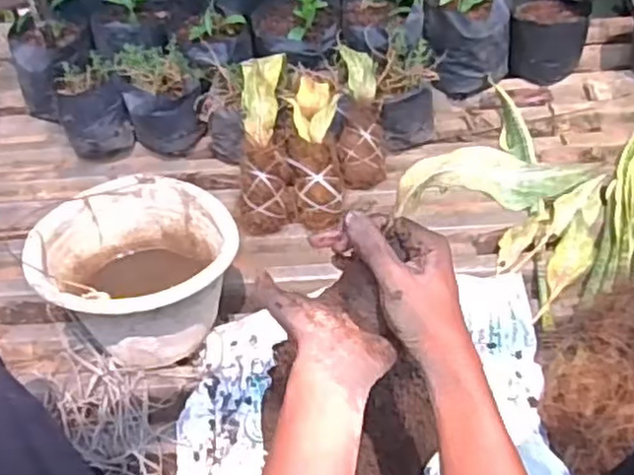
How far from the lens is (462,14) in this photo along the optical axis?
1.171 metres

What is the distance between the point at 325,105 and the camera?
1.024 meters

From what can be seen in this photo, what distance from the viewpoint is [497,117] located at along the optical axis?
1.173m

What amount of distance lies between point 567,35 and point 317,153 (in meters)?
0.492

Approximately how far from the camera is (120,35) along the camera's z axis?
1.167 m

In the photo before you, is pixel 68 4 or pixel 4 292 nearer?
pixel 4 292

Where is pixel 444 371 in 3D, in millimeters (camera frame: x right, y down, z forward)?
(88, 93, 486)

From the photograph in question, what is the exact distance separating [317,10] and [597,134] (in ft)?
1.657

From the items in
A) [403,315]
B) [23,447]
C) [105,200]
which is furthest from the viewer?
[105,200]

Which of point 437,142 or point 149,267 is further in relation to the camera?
point 437,142

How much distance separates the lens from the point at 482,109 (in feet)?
3.905

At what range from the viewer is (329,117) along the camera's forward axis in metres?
1.020

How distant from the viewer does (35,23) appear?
1.178 metres

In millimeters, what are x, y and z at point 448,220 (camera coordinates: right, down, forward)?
(195, -26, 1043)

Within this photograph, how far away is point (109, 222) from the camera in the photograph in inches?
36.57

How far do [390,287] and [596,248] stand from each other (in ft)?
1.943

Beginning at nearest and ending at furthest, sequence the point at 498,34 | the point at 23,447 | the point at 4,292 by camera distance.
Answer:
the point at 23,447 → the point at 4,292 → the point at 498,34

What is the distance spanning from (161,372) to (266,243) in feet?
0.812

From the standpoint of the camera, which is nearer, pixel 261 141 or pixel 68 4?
pixel 261 141

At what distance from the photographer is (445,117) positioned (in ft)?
3.937

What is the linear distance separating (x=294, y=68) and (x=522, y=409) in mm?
630

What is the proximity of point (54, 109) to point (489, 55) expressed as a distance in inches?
28.75

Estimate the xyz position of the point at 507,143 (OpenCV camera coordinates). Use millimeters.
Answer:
(308, -152, 1134)
